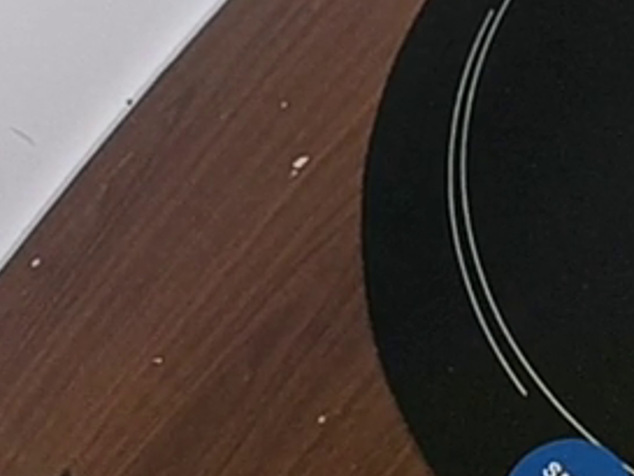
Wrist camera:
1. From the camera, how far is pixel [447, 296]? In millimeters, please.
320 millimeters.
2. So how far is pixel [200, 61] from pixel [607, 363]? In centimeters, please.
Best guess: 35 centimeters.
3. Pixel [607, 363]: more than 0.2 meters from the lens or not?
Yes.
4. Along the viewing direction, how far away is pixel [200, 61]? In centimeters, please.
It's 51 centimeters away.
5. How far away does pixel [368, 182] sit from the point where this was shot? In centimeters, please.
37 centimeters from the camera.
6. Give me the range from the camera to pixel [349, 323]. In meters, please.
The camera is 0.34 meters from pixel [349, 323].
